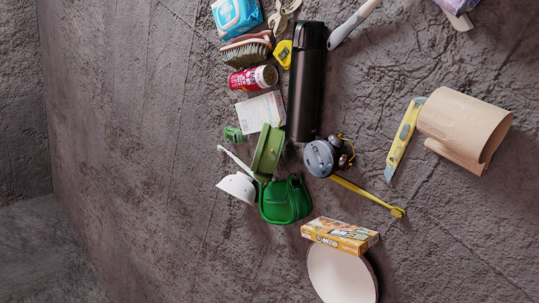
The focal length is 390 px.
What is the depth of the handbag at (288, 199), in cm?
93.8
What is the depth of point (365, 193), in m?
0.779
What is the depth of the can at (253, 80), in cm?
92.4
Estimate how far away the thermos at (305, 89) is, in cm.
78.9
